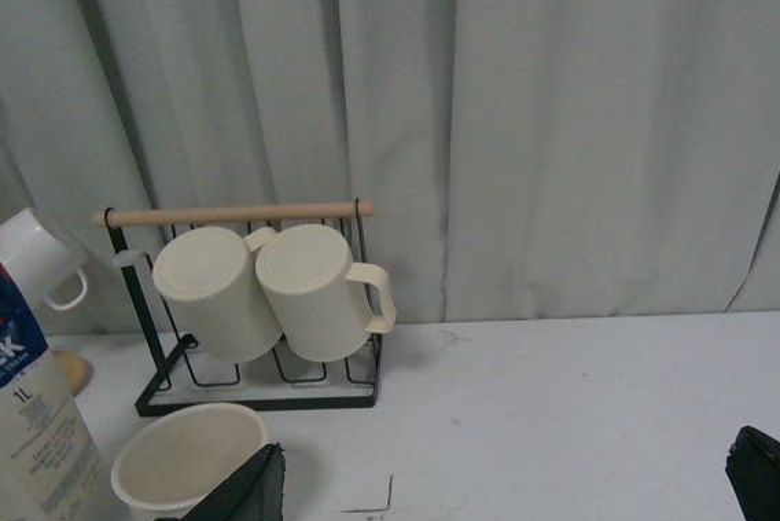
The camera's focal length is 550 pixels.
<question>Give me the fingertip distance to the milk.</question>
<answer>approx. 32.0cm</answer>
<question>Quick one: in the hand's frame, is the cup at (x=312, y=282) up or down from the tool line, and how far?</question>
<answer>11.2cm down</answer>
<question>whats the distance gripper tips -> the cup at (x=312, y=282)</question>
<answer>approx. 33.8cm</answer>
